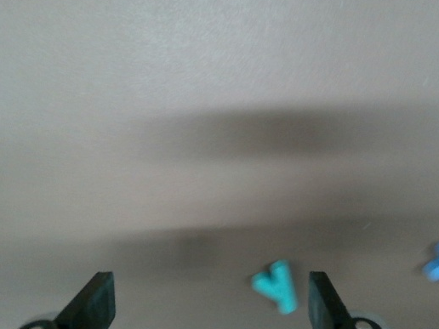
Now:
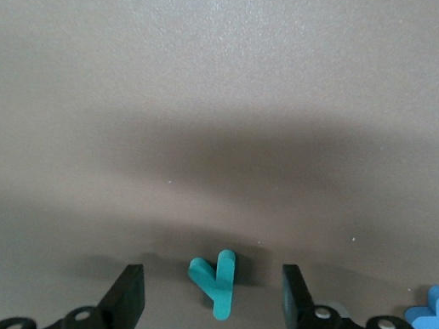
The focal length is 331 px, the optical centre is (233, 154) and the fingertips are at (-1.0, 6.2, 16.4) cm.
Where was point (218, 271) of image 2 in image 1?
[276, 278]
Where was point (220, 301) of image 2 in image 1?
[284, 299]
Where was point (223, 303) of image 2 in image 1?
[287, 300]
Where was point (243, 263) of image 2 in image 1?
[295, 265]
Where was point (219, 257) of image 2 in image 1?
[274, 267]
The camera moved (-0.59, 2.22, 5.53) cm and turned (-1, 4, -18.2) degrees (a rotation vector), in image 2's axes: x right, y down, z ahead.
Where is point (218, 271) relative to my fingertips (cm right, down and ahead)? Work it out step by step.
Same point in image 1: (276, 278)
Lens distortion: small
With the camera's turn undone = (276, 278) rotated by (1, -4, 18.2) degrees = (213, 275)
Shift in x = 213 - 218 = -5 px, too small to triangulate
Estimated depth: about 15.9 cm
Right of the camera = (x - centre x) * depth / focal length = (218 - 233) * 15.9 / 331 = -0.7 cm
Down from the camera = (y - centre y) * depth / focal length = (271 - 154) * 15.9 / 331 = 5.6 cm
Offset = (right, down, depth) - fingertips = (-0.7, 5.6, 15.9) - (-1.0, 6.2, 16.4) = (0.3, -0.6, -0.5) cm
Between the fingers? yes
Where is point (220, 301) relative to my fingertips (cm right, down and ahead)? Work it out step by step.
Same point in image 1: (284, 299)
Lens distortion: small
With the camera's turn undone = (284, 299) rotated by (1, -4, 18.2) degrees = (214, 297)
Shift in x = 214 - 220 = -6 px, too small to triangulate
Estimated depth: about 16.2 cm
Right of the camera = (x - centre x) * depth / focal length = (220 - 233) * 16.2 / 331 = -0.6 cm
Down from the camera = (y - centre y) * depth / focal length = (301 - 154) * 16.2 / 331 = 7.2 cm
Offset = (right, down, depth) - fingertips = (-0.6, 7.2, 16.2) - (-1.0, 6.2, 16.4) = (0.4, 1.0, -0.2) cm
Between the fingers? maybe
